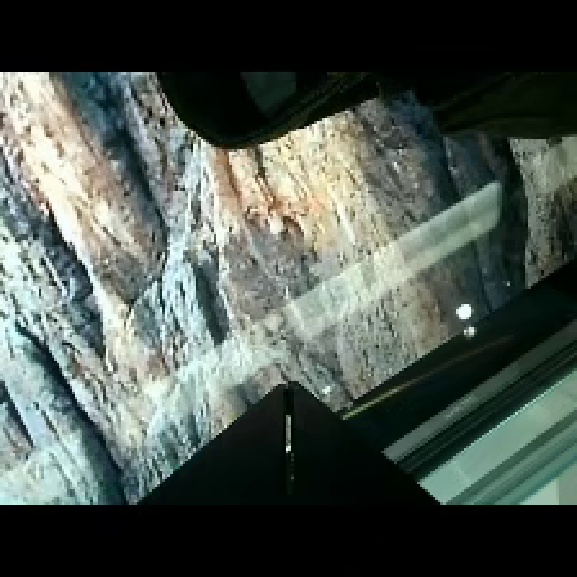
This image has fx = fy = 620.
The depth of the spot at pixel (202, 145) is 11 in.
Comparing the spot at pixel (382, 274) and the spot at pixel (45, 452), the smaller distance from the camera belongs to the spot at pixel (45, 452).
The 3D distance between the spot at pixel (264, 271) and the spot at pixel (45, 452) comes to 5 in.
